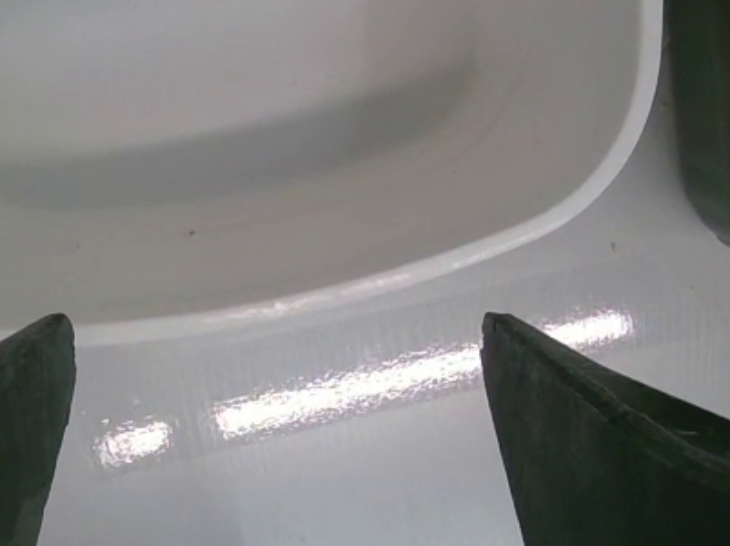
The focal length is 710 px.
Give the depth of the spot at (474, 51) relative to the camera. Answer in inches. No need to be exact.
Approximately 12 inches.
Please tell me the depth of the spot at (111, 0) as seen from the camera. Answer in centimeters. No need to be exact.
Approximately 25 centimeters.
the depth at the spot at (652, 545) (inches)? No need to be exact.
Approximately 3 inches.
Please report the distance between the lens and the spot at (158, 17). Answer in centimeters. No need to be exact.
Approximately 26 centimeters.
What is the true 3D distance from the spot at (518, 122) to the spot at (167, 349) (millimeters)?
Approximately 177 millimeters.
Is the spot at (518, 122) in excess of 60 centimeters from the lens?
No.
